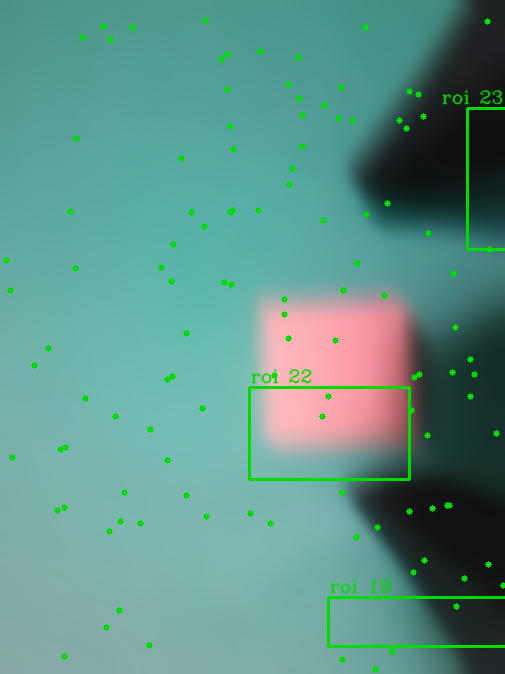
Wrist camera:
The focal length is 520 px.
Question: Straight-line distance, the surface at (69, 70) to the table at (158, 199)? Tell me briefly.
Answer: Roughly 1.8 inches.

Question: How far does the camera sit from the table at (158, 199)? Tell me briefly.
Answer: That's 5.6 inches.

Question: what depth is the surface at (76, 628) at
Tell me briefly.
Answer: It's roughly 5.2 inches from the lens.

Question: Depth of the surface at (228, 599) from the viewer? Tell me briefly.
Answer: It's about 5.1 inches away.

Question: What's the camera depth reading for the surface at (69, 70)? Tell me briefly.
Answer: Roughly 5.9 inches from the viewpoint.

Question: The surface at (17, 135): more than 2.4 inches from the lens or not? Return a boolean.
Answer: True

